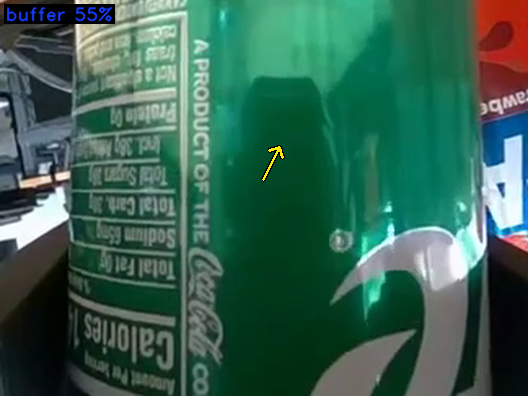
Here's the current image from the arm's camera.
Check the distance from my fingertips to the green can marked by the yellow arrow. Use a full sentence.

The Euclidean distance from the gripper fingertips to the green can marked by the yellow arrow is 4.7cm.

